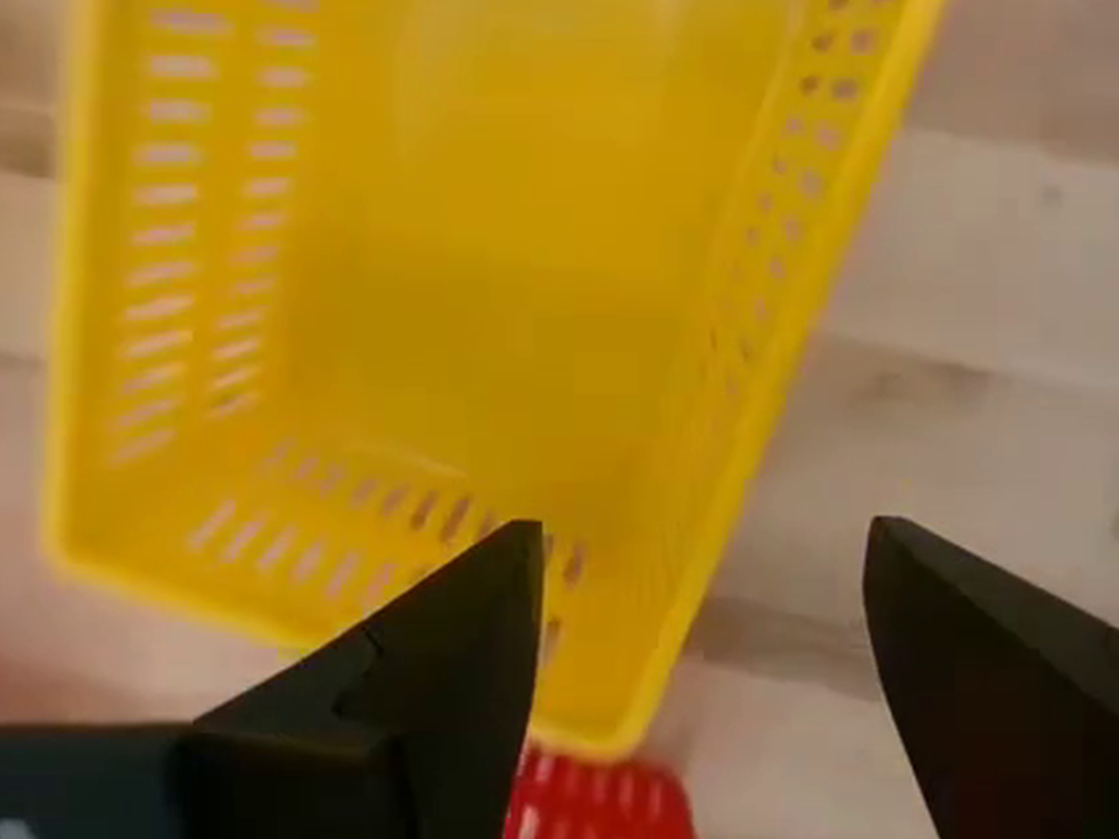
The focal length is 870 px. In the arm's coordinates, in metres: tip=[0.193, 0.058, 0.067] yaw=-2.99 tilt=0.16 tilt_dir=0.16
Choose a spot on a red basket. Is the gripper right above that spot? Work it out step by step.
Red basket: pixel (601, 816)
Where the gripper would land: (718, 452)
Offset right in the image ≈ -0.027 m
Offset up in the image ≈ -0.115 m
Image right, in the arm's axes = (cos(yaw), sin(yaw)) = (cos(-2.99), sin(-2.99)) = (-0.989, -0.151)
Image up, in the arm's axes = (-sin(yaw), cos(yaw)) = (0.151, -0.989)
Move = offset right × image right + offset up × image up = -0.027 × (-0.989, -0.151) + (-0.115) × (0.151, -0.989) = (0.009, 0.118) m
Target = tip + move = (0.193, 0.058) + (0.009, 0.118) = (0.202, 0.176) m
Length of the move = √(0.009² + 0.118²) = 0.118 m
Lined up (within 0.02 m)? 0.118 ≥ 0.02, so no
